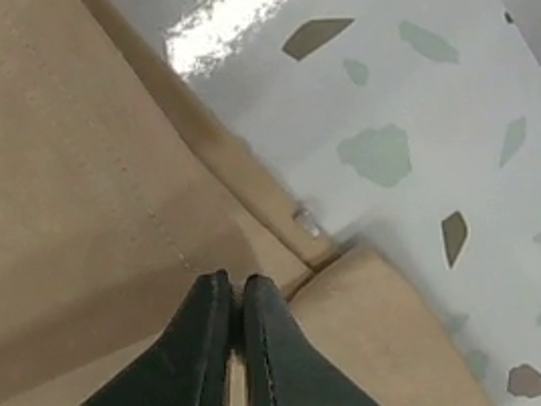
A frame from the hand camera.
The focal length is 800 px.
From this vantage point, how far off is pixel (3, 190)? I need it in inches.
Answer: 7.6 inches
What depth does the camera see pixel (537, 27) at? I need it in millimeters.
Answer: 227 millimeters
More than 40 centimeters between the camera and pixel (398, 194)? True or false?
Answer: False
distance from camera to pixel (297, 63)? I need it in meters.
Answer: 0.200 meters
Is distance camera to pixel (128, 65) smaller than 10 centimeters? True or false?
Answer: False
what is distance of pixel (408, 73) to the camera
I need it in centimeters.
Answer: 20.9 centimeters
